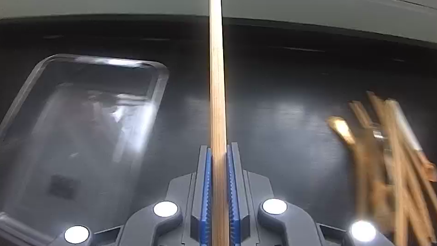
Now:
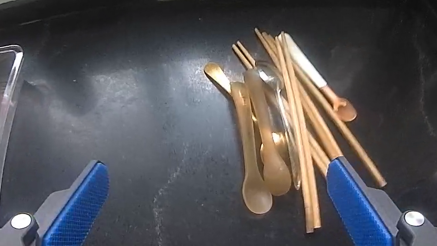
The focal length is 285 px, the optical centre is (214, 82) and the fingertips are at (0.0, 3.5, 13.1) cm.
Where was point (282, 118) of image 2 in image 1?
[389, 173]
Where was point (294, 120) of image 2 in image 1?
[395, 175]
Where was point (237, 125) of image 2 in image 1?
[354, 174]
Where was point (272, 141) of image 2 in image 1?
[381, 191]
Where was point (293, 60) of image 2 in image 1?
[397, 124]
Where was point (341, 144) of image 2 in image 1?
[425, 199]
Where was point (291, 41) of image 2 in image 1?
[398, 107]
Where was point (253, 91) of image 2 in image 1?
[369, 147]
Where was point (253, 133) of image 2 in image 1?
[366, 182]
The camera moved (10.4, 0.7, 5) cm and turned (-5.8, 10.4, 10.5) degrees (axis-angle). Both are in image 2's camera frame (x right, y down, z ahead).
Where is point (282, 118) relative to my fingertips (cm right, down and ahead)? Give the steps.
Same point in image 1: (389, 173)
Lens distortion: too large to triangulate
Depth ~ 29.9 cm
Right of the camera ~ 7.3 cm
Down from the camera ~ 3.9 cm
Offset = (right, down, depth) - fingertips = (7.3, 3.9, 29.9) - (0.0, 3.5, 13.1) = (7.3, 0.4, 16.8) cm
Between the fingers? no
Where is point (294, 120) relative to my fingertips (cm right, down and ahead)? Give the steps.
Same point in image 1: (395, 175)
Lens distortion: too large to triangulate
Depth ~ 29.4 cm
Right of the camera ~ 8.6 cm
Down from the camera ~ 4.1 cm
Offset = (right, down, depth) - fingertips = (8.6, 4.1, 29.4) - (0.0, 3.5, 13.1) = (8.6, 0.6, 16.3) cm
Between the fingers? no
